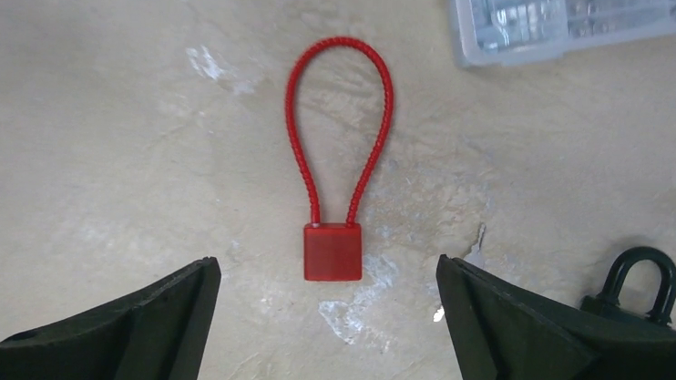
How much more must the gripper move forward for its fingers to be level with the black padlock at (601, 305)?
3.3 centimeters

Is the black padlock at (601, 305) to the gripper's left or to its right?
right

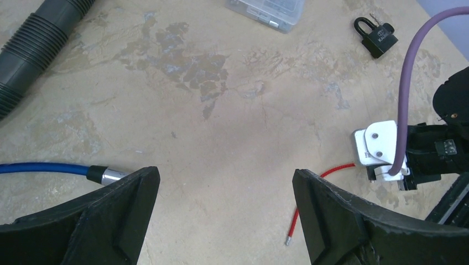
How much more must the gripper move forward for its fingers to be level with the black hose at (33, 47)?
20.3 centimeters

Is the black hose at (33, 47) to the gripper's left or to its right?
left

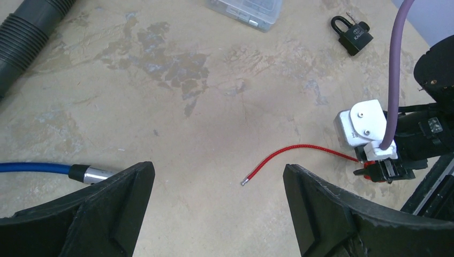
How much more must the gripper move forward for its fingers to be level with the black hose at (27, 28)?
22.1 centimeters

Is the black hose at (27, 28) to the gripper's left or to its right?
left

